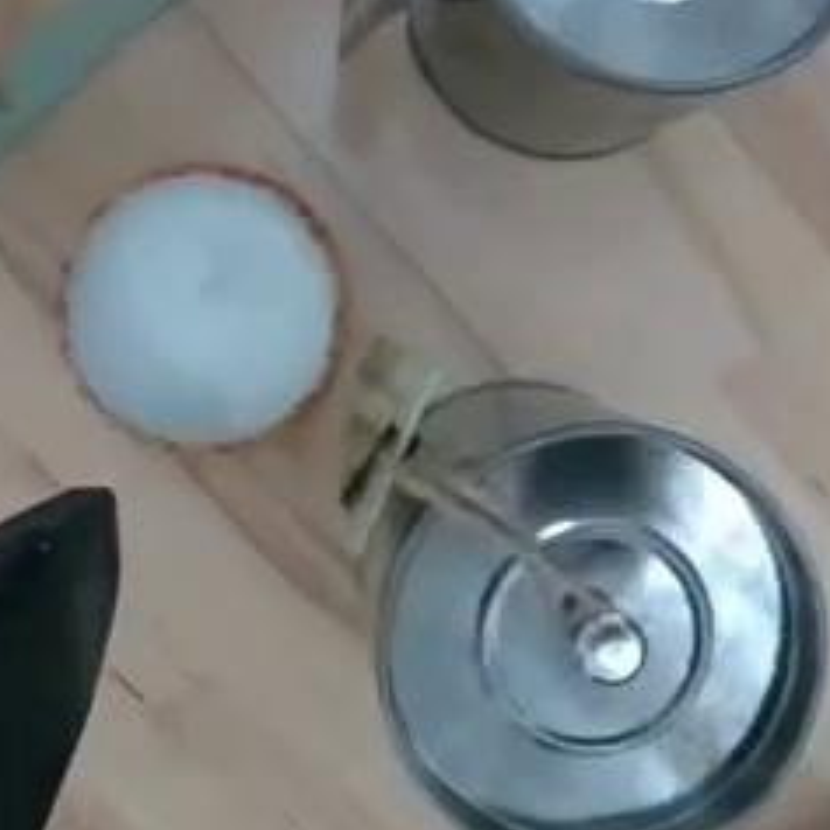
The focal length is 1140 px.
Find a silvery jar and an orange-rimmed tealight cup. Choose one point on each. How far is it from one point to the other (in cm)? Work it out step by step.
Silvery jar: at (593, 632), depth ≈ 19.0 cm
Orange-rimmed tealight cup: at (201, 313), depth ≈ 23.9 cm
Offset across the image ≈ 9.3 cm
Depth offset = 23.9 − 19.0 = 4.9 cm
Total distance = √(offset across the image² + depth offset²) = √(9.3² + 4.9²) = 10.5 cm
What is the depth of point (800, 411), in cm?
28.2
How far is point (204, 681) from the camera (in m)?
0.27
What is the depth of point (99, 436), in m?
0.27
